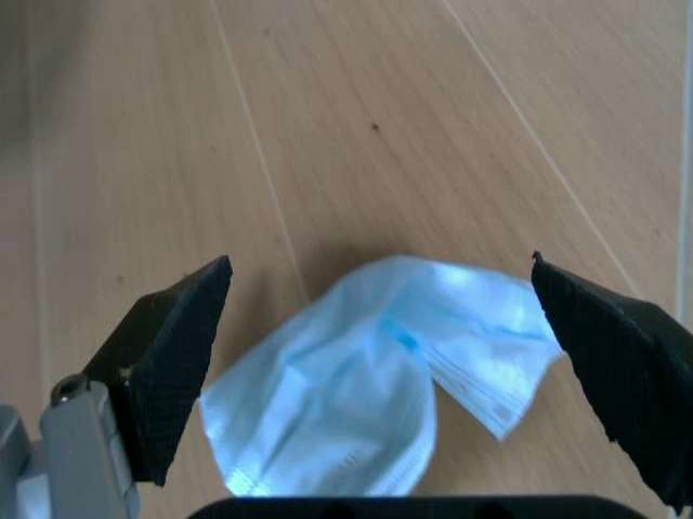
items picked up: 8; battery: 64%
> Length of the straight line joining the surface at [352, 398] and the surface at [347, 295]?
36 mm
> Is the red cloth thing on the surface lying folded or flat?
The crumpled thing on the surface is light blue, not red, and it is folded over.
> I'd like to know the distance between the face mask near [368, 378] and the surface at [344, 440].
23 mm
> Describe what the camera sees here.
A crumpled light blue disposable mask lies on a light brown wood-look surface with pale lines running across it. Black gripper fingers reach in from the left and right, with a grey part visible at the lower left.
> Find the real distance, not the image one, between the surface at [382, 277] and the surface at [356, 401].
45 mm
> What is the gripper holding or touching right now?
Nothing clearly gripped; the fingers are open around the mask.
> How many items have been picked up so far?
8 items have been picked up so far.
